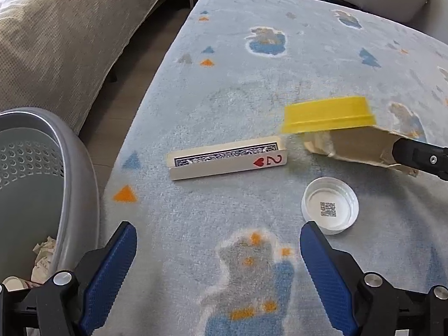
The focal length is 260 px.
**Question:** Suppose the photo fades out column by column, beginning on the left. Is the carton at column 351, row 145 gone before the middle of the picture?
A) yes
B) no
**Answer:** B)

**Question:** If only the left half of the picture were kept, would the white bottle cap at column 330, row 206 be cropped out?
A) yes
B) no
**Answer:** A)

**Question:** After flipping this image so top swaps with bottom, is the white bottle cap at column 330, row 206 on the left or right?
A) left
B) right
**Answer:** B)

